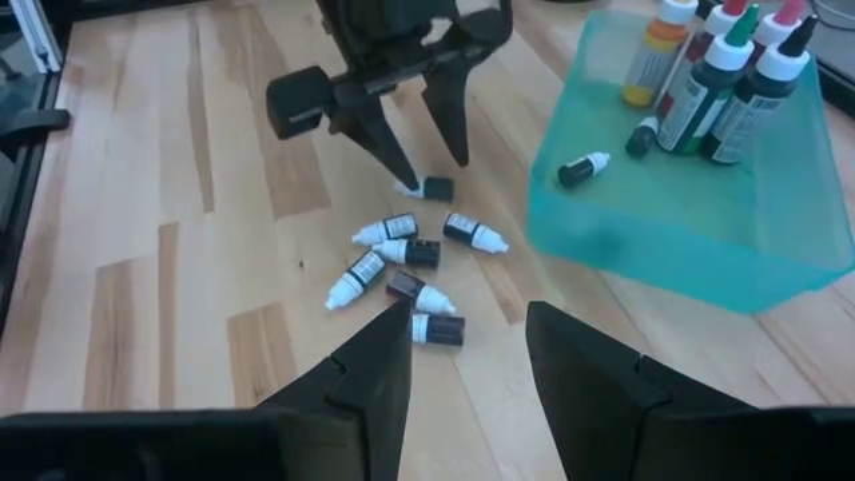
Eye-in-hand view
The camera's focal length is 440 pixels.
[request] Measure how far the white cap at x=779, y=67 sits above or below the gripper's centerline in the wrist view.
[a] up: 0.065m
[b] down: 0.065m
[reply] a
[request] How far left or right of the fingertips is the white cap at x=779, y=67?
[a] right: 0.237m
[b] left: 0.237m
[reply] a
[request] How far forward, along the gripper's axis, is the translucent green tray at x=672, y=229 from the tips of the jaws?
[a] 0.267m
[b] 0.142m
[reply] b
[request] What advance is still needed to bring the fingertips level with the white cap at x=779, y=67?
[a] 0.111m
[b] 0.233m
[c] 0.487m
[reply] b
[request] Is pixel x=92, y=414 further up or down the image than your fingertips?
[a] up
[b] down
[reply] b
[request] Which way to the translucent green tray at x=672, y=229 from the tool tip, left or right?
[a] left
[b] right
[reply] b
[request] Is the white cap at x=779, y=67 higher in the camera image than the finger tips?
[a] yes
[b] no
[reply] a
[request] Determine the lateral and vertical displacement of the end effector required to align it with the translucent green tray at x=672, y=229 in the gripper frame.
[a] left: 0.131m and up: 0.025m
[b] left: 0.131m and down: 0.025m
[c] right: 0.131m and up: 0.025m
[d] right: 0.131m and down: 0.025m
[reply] d
